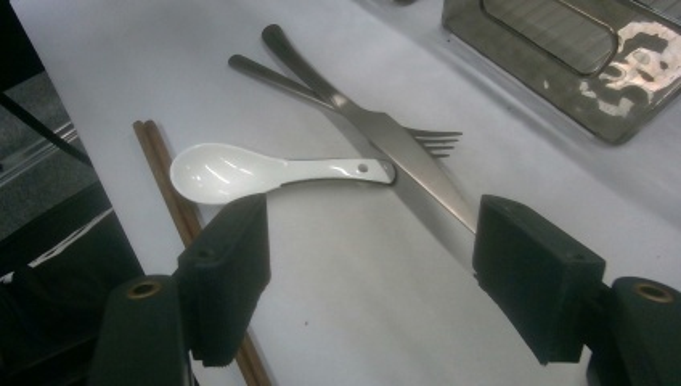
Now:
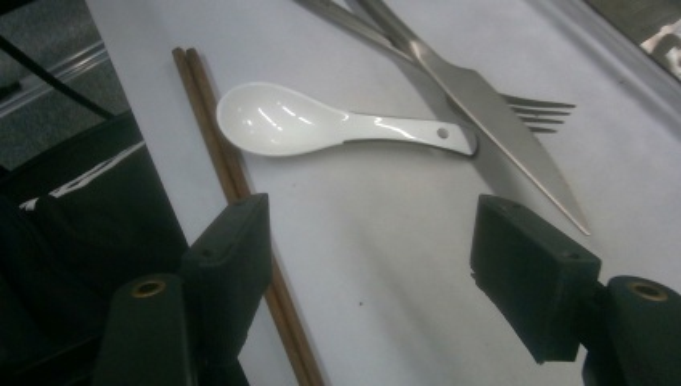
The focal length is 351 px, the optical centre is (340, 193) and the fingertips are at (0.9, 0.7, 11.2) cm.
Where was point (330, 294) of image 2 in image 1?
[279, 319]
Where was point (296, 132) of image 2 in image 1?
[240, 182]
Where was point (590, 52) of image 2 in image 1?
[482, 86]
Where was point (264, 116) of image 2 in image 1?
[210, 171]
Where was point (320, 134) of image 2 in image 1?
[261, 181]
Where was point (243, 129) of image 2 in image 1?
[193, 184]
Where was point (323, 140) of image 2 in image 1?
[264, 186]
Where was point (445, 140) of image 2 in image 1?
[366, 173]
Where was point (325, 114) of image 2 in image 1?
[265, 164]
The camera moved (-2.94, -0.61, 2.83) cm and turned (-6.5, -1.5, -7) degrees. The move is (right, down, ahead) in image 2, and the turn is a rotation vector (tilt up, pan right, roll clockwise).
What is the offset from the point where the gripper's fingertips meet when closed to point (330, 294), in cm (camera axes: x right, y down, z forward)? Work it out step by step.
Same point in image 1: (279, 319)
Lens distortion: small
Without the rotation = (279, 319) rotated by (6.5, 1.5, 7) degrees = (278, 268)
Shift in x = 278 − 330 = -52 px
Pixels from centre = 278 − 340 = -62 px
Depth = (focal length × move right − pixels from centre × move ahead) ÷ shift = (351 × (-2.94) − (-62) × 2.83) ÷ (-52) = (-1031.94 − (-175.46)) ÷ (-52) = -856.48 ÷ (-52) = 16.5 cm
Right of the camera = (x − centre x) × depth ÷ focal length = (330 − 340) × 16.5 ÷ 351 = -0.5 cm
Down from the camera = (y − centre y) × depth ÷ focal length = (294 − 193) × 16.5 ÷ 351 = 4.7 cm
Offset = (right, down, depth) − fingertips = (-0.5, 4.7, 16.5) − (0.9, 0.7, 11.2) = (-1.4, 4.0, 5.3) cm
Is that point where the fingertips would close? no
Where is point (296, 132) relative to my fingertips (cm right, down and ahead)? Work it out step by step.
Same point in image 1: (240, 182)
Lens distortion: small
Without the rotation = (240, 182) rotated by (6.5, 1.5, 7) degrees = (253, 130)
Shift in x = 253 − 296 = -43 px
Pixels from centre = 253 − 340 = -87 px
Depth = (focal length × move right − pixels from centre × move ahead) ÷ shift = (351 × (-2.94) − (-87) × 2.83) ÷ (-43) = (-1031.94 − (-246.21)) ÷ (-43) = -785.73 ÷ (-43) = 18.3 cm
Right of the camera = (x − centre x) × depth ÷ focal length = (296 − 340) × 18.3 ÷ 351 = -2.3 cm
Down from the camera = (y − centre y) × depth ÷ focal length = (132 − 193) × 18.3 ÷ 351 = -3.2 cm
Offset = (right, down, depth) − fingertips = (-2.3, -3.2, 18.3) − (0.9, 0.7, 11.2) = (-3.2, -3.9, 7.1) cm
Is that point where the fingertips would close? no
